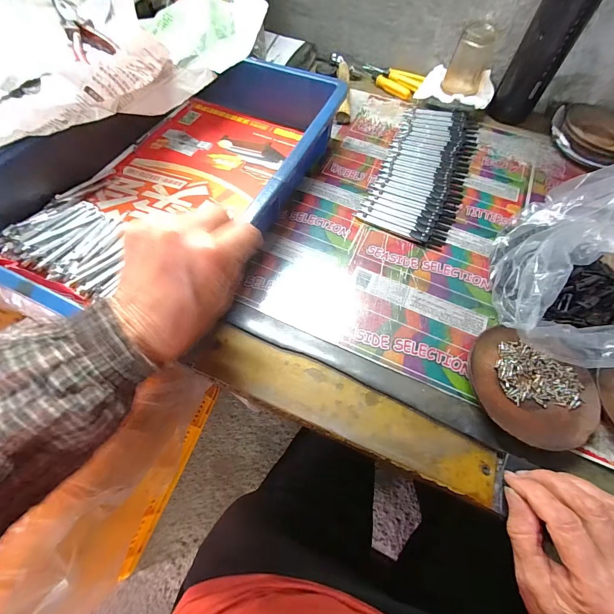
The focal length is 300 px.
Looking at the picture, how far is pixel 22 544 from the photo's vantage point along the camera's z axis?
351 millimetres

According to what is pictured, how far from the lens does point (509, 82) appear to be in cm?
47.2

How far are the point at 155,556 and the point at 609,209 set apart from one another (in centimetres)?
108.6

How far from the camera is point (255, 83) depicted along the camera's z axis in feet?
1.489

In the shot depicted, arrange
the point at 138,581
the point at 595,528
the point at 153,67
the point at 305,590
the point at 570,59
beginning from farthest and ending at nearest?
1. the point at 138,581
2. the point at 570,59
3. the point at 153,67
4. the point at 305,590
5. the point at 595,528

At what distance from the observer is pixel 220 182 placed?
1.377ft

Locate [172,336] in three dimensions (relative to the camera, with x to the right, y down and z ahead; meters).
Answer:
(-0.082, 0.018, 0.184)

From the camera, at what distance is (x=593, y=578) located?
0.184 m

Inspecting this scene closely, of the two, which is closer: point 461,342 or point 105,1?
point 461,342

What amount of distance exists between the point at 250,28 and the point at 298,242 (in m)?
0.330

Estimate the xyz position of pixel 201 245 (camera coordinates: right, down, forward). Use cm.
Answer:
(-6.1, -3.5, 17.4)

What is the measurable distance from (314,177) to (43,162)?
330 mm

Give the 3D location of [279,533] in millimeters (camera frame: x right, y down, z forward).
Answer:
(-35, 287, 384)

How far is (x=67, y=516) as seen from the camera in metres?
0.387

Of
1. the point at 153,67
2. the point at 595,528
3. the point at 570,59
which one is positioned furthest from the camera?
the point at 570,59

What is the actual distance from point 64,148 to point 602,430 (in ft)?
2.132

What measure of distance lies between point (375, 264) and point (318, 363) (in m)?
0.144

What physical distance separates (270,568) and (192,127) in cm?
61.8

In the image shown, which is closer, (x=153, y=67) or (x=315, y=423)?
(x=315, y=423)

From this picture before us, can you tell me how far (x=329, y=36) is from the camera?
566 mm

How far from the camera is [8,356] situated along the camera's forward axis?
0.155 meters

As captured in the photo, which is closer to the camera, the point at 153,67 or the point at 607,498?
the point at 607,498

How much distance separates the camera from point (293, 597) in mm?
303
